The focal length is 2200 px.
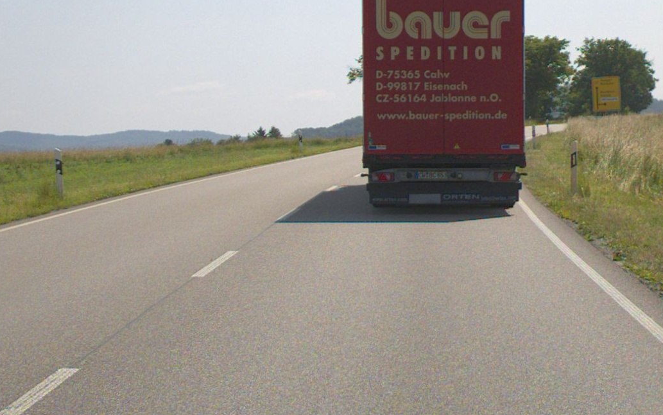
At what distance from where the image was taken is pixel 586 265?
23.3 metres

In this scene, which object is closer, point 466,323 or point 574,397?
point 574,397

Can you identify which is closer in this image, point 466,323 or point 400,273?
point 466,323

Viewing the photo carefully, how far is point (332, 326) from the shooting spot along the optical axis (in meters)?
16.3

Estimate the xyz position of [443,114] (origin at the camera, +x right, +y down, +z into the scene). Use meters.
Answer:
(1.71, -1.41, 33.62)

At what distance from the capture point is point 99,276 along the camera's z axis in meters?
22.1

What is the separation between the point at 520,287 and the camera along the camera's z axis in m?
20.1

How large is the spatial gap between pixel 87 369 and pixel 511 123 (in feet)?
67.3

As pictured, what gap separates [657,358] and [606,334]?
1.59 m

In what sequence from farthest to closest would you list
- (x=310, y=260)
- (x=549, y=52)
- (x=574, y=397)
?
(x=549, y=52) → (x=310, y=260) → (x=574, y=397)

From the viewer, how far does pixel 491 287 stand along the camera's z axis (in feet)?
65.6

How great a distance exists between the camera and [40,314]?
17.7m

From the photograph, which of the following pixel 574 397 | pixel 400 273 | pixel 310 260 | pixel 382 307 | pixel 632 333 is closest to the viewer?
pixel 574 397

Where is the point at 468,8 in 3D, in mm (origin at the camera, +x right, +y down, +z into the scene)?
(2103, -3026, 33518)

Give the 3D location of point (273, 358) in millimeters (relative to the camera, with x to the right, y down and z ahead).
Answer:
(-370, 963, 14206)

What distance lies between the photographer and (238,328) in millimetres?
16222

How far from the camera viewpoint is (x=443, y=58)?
33.5 m

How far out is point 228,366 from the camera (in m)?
13.7

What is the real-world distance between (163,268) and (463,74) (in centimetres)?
1180

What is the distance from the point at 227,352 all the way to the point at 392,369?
4.70 ft

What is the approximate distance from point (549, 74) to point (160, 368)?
20.5m

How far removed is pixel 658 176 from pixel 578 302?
24563 millimetres

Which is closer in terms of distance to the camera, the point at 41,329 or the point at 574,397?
the point at 574,397
